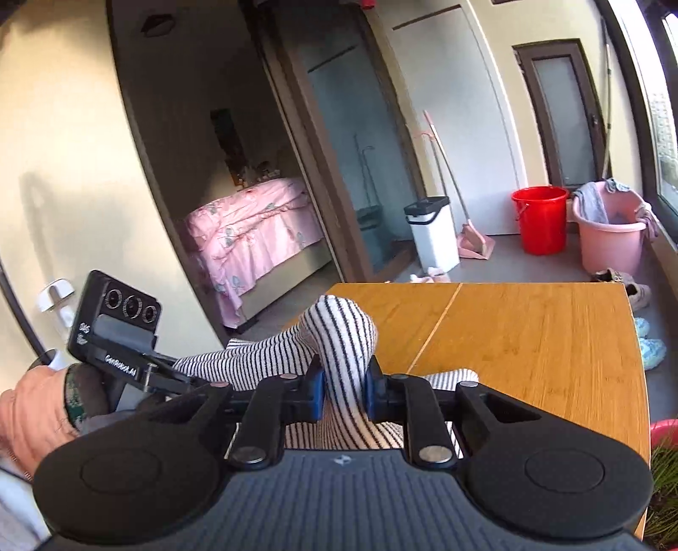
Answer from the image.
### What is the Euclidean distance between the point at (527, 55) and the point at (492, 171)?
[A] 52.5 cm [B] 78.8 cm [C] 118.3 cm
[B] 78.8 cm

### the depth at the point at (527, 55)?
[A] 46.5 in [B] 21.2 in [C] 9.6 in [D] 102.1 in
[A] 46.5 in

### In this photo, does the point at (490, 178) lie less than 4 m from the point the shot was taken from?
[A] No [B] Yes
[B] Yes

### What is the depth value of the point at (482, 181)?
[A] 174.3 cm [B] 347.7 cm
[A] 174.3 cm

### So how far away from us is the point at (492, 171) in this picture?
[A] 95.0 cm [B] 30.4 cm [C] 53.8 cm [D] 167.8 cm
[D] 167.8 cm

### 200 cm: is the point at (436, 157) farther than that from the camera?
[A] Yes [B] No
[B] No

